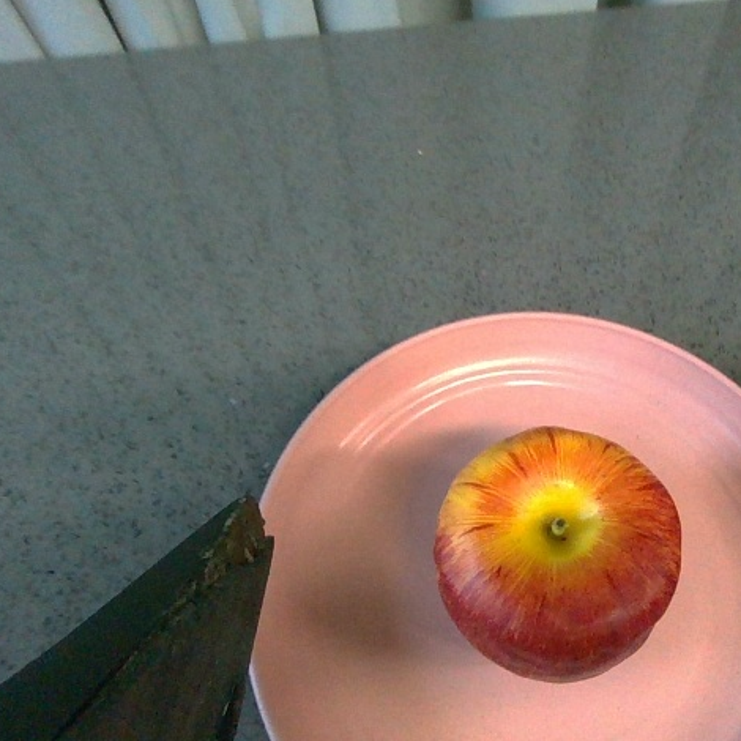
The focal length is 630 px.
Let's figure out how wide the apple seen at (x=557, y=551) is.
roughly 65 millimetres
